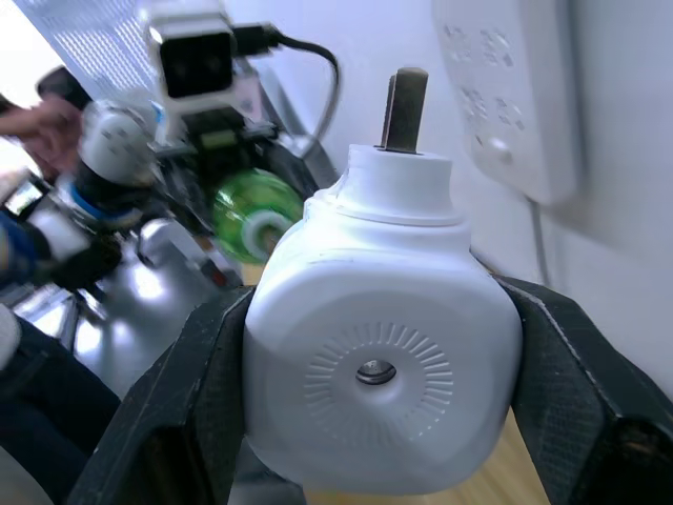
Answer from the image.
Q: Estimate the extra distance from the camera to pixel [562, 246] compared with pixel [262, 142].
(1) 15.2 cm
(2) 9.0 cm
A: 2
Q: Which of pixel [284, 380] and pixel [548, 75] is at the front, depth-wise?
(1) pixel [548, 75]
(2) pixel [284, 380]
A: 2
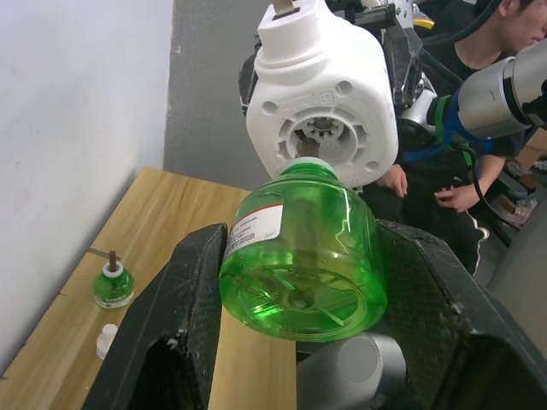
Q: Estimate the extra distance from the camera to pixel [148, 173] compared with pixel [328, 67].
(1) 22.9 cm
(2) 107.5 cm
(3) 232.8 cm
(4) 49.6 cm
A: 4
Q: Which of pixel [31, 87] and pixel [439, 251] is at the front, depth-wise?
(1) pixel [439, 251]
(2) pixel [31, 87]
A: 1
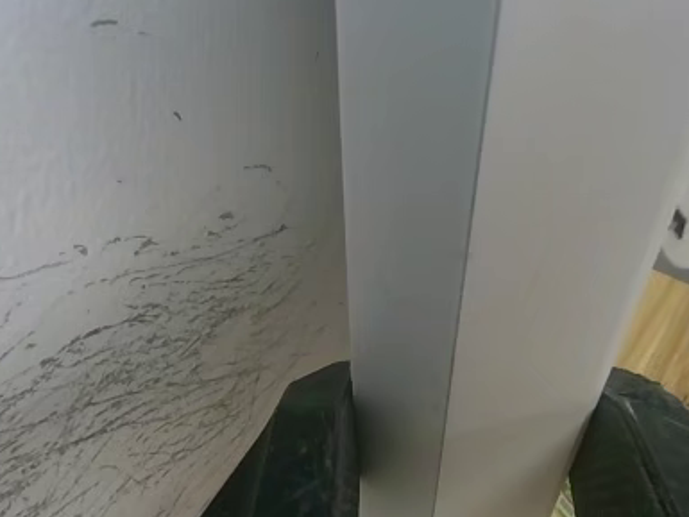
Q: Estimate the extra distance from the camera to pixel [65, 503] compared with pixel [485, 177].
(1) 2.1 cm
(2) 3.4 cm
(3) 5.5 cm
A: 2
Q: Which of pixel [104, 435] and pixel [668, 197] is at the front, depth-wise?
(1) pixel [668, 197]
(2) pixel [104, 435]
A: 1
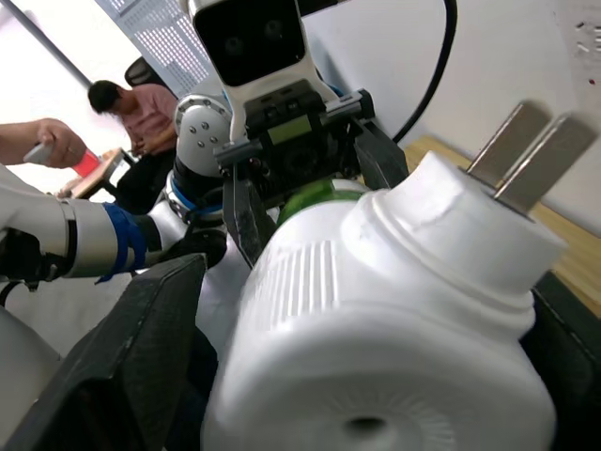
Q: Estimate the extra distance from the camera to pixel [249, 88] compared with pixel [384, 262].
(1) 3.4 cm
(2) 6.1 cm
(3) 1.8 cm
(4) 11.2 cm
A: 4
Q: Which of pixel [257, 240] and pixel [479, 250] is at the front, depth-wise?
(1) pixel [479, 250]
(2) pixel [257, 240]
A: 1
